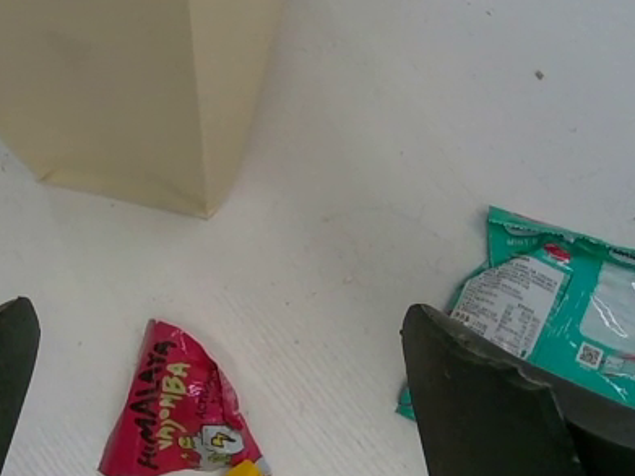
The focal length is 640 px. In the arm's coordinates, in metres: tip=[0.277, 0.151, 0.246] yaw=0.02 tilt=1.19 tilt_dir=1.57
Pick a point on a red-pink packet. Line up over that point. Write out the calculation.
Red-pink packet: pixel (182, 423)
Spot straight below the gripper: (216, 388)
Offset right in the picture ≈ -0.017 m
Offset up in the picture ≈ -0.018 m
Picture right, in the arm's axes = (cos(yaw), sin(yaw)) = (cos(0.02), sin(0.02)) = (1.000, 0.020)
Picture up, in the arm's axes = (-sin(yaw), cos(yaw)) = (-0.020, 1.000)
Move = offset right * picture right + offset up * picture up = -0.017 * (1.000, 0.020) + (-0.018) * (-0.020, 1.000) = (-0.017, -0.018) m
Target = tip + move = (0.277, 0.151) + (-0.017, -0.018) = (0.260, 0.133) m
Length of the move = sqrt((-0.017)^2 + (-0.018)^2) = 0.025 m
Already lined up (within 0.02 m)? 0.025 >= 0.02, so no
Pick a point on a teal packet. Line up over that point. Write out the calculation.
Teal packet: pixel (593, 311)
Spot straight below the gripper: (216, 388)
Offset right in the picture ≈ 0.216 m
Offset up in the picture ≈ 0.047 m
Picture right, in the arm's axes = (cos(yaw), sin(yaw)) = (cos(0.02), sin(0.02)) = (1.000, 0.020)
Picture up, in the arm's axes = (-sin(yaw), cos(yaw)) = (-0.020, 1.000)
Move = offset right * picture right + offset up * picture up = 0.216 * (1.000, 0.020) + 0.047 * (-0.020, 1.000) = (0.215, 0.051) m
Target = tip + move = (0.277, 0.151) + (0.215, 0.051) = (0.492, 0.202) m
Length of the move = sqrt(0.215^2 + 0.051^2) = 0.221 m
Already lined up (within 0.02 m)? 0.221 >= 0.02, so no
